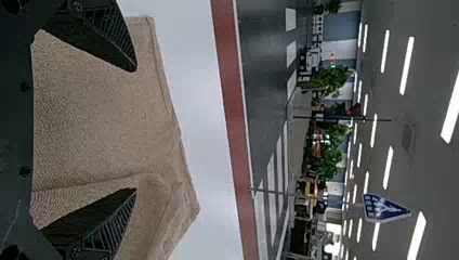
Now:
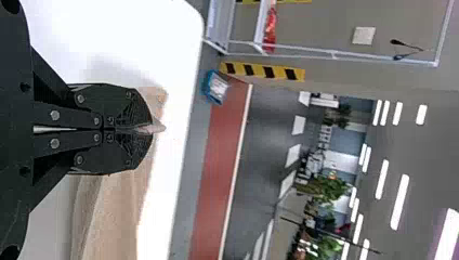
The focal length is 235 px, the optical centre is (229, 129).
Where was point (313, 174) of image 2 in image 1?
[314, 69]
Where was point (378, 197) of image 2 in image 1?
[382, 71]
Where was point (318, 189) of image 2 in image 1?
[322, 81]
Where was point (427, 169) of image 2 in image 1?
[436, 21]
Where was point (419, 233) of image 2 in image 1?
[429, 88]
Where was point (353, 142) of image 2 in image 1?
[348, 25]
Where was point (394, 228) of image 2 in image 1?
[402, 93]
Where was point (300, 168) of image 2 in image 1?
[300, 66]
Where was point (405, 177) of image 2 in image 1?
[411, 40]
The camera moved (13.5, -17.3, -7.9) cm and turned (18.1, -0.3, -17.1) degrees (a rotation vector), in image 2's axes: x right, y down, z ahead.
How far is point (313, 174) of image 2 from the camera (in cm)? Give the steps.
In image 1: (314, 69)
Lens distortion: small
With the camera's turn undone = (314, 69) rotated by (-18.1, 0.3, 17.1) degrees = (317, 171)
Disparity in x = 317 - 313 = 4 px, too small to triangulate
Depth by eye ≈ 911.7 cm
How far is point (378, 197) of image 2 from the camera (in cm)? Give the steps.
In image 1: (382, 71)
Lens distortion: small
With the camera's turn undone = (382, 71) rotated by (-18.1, 0.3, 17.1) degrees = (384, 193)
Disparity in x = 384 - 378 = 6 px, too small to triangulate
Depth by eye ≈ 732.4 cm
